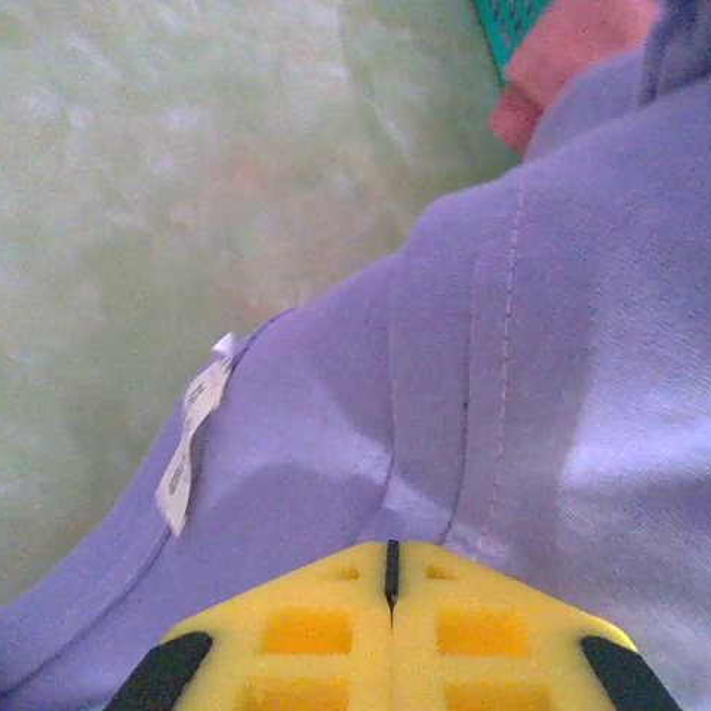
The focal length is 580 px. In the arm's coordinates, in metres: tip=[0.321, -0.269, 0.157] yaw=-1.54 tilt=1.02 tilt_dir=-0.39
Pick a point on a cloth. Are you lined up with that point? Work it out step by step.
Cloth: pixel (634, 302)
Going straight down, the gripper lands at: (176, 560)
Error right in the picture ≈ 0.009 m
Error up in the picture ≈ 0.028 m
Picture right, in the arm's axes = (cos(yaw), sin(yaw)) = (cos(-1.54), sin(-1.54)) = (0.031, -1.000)
Picture up, in the arm's axes = (-sin(yaw), cos(yaw)) = (1.000, 0.031)
Move = error right × picture right + error up × picture up = 0.009 × (0.031, -1.000) + 0.028 × (1.000, 0.031) = (0.028, -0.008) m
New position = tip + move = (0.321, -0.269) + (0.028, -0.008) = (0.349, -0.277) m
Distance to move = √(0.028² + (-0.008)²) = 0.029 m
Lined up (within 0.02 m)? 0.029 ≥ 0.02, so no
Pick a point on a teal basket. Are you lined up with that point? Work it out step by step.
Teal basket: pixel (507, 21)
Going straight down, the gripper lands at: (176, 560)
Error right in the picture ≈ 0.152 m
Error up in the picture ≈ 0.335 m
Picture right, in the arm's axes = (cos(yaw), sin(yaw)) = (cos(-1.54), sin(-1.54)) = (0.031, -1.000)
Picture up, in the arm's axes = (-sin(yaw), cos(yaw)) = (1.000, 0.031)
Move = error right × picture right + error up × picture up = 0.152 × (0.031, -1.000) + 0.335 × (1.000, 0.031) = (0.340, -0.142) m
New position = tip + move = (0.321, -0.269) + (0.340, -0.142) = (0.661, -0.411) m
Distance to move = √(0.340² + (-0.142)²) = 0.368 m
Lined up (within 0.02 m)? 0.368 ≥ 0.02, so no
